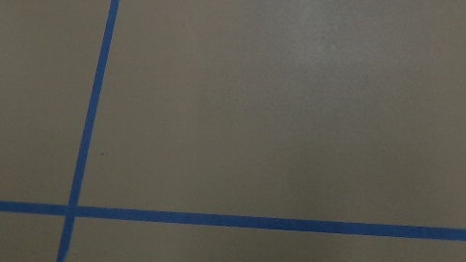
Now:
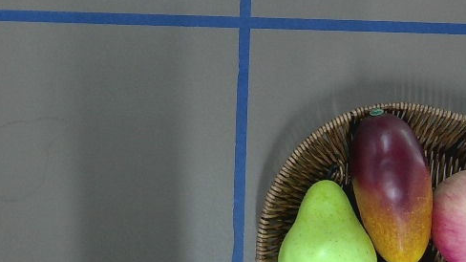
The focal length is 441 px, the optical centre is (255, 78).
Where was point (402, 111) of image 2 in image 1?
out of view
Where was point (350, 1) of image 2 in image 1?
out of view
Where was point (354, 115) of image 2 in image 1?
out of view
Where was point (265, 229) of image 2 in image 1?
out of view
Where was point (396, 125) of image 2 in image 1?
out of view
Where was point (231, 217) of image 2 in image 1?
out of view
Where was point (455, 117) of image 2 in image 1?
out of view
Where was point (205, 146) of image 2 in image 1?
out of view
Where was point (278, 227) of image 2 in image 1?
out of view
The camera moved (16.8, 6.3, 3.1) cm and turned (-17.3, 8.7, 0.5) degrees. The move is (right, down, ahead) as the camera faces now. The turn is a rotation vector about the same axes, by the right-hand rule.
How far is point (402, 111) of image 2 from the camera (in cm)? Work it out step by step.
Same point in image 1: out of view, so can't triangulate
Estimated depth ≈ 35.9 cm
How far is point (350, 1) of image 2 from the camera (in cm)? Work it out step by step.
Same point in image 1: out of view, so can't triangulate
Estimated depth ≈ 40.1 cm
